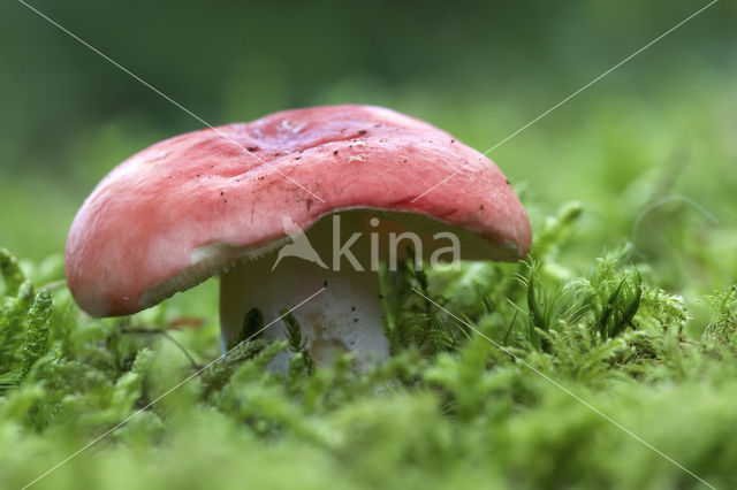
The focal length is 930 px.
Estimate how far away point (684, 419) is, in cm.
11.7
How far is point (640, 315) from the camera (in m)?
0.159
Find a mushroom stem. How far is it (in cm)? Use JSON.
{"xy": [302, 281], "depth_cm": 16.2}
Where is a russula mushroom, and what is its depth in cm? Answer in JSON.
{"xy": [273, 208], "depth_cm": 13.8}
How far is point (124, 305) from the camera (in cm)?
14.3
